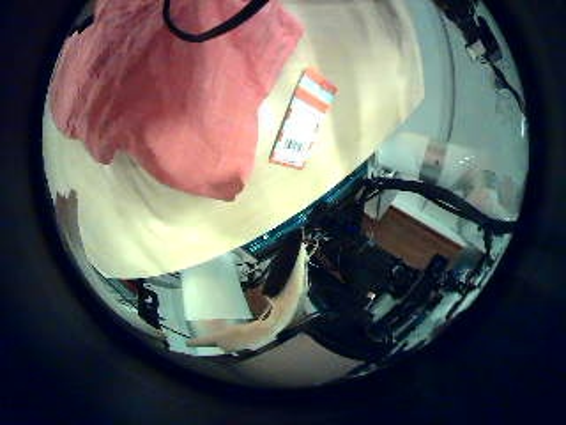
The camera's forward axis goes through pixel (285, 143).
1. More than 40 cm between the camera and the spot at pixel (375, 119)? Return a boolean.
False
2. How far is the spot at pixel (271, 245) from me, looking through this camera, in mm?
225 mm.
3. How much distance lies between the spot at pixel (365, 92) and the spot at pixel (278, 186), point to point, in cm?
16.5 cm.
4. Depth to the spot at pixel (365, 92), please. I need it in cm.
16.0 cm.
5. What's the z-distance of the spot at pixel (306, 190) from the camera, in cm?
15.3 cm.
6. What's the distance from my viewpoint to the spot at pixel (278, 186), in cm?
13.3 cm.
